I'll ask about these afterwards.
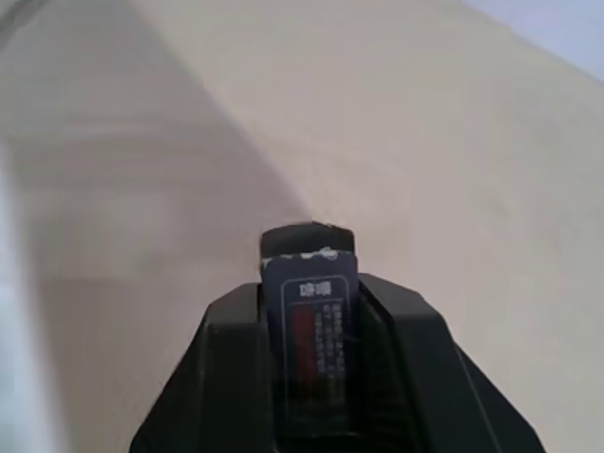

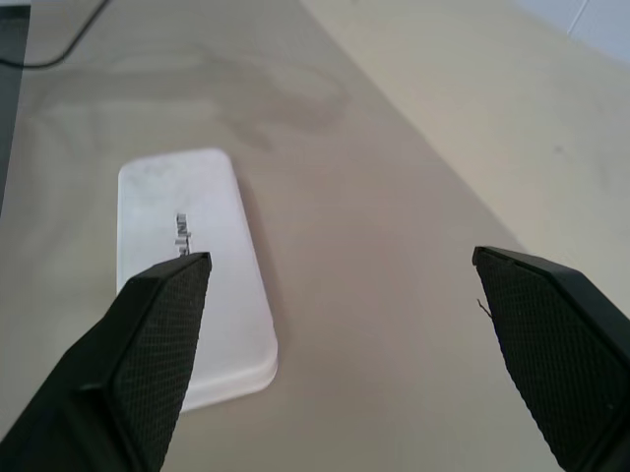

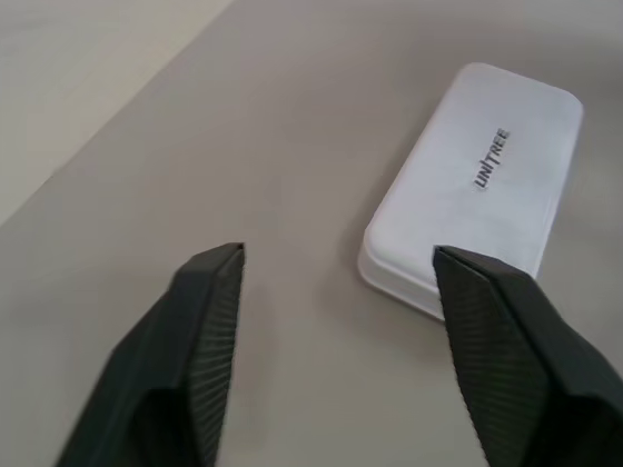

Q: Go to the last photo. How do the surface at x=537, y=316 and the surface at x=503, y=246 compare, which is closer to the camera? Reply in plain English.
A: Out of the surface at x=537, y=316 and the surface at x=503, y=246, closest to the camera is the surface at x=537, y=316.
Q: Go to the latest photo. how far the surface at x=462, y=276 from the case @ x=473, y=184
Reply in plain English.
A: From the surface at x=462, y=276 to the case @ x=473, y=184 it is 4.4 inches.
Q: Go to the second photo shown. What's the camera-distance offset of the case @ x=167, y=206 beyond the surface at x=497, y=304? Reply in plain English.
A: Taking the surface at x=497, y=304 as the reference, the case @ x=167, y=206 is farther away by 7.5 inches.
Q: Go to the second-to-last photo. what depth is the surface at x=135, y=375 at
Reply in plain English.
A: The depth of the surface at x=135, y=375 is 2.4 inches.
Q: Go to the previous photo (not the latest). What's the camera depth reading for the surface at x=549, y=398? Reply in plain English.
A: The surface at x=549, y=398 is at a depth of 2.8 inches.
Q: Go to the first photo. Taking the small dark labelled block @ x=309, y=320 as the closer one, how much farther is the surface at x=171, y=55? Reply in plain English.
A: The range offset of the surface at x=171, y=55 beyond the small dark labelled block @ x=309, y=320 is 19.0 inches.
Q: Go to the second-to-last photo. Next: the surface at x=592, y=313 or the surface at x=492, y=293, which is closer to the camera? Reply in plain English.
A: Comparing how far the surface at x=592, y=313 and the surface at x=492, y=293 are from the camera, the nearer is the surface at x=592, y=313.
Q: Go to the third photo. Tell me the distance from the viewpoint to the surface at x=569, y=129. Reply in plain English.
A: The distance between the camera and the surface at x=569, y=129 comes out to 8.2 inches.
